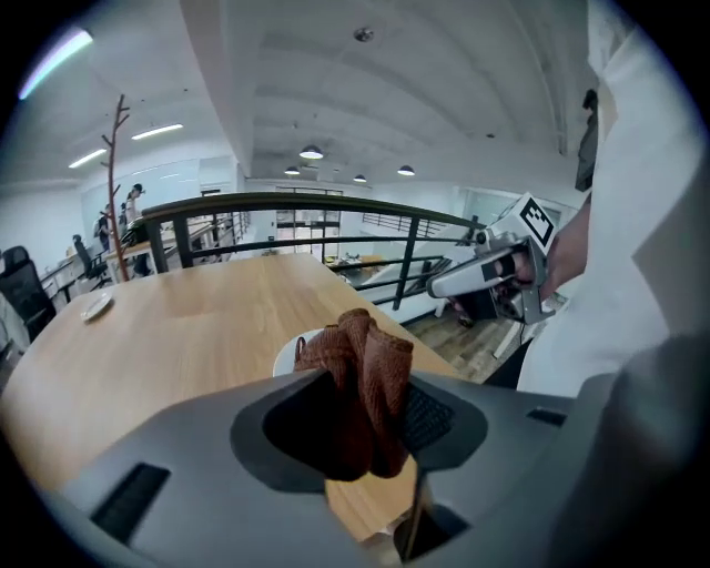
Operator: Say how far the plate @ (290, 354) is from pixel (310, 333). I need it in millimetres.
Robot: 50 millimetres
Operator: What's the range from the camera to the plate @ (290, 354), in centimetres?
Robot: 23.8 centimetres
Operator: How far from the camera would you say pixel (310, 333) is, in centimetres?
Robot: 27.5 centimetres
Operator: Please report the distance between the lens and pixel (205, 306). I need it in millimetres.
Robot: 323 millimetres
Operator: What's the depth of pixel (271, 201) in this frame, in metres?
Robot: 0.603 metres
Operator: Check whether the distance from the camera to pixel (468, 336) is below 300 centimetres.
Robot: Yes
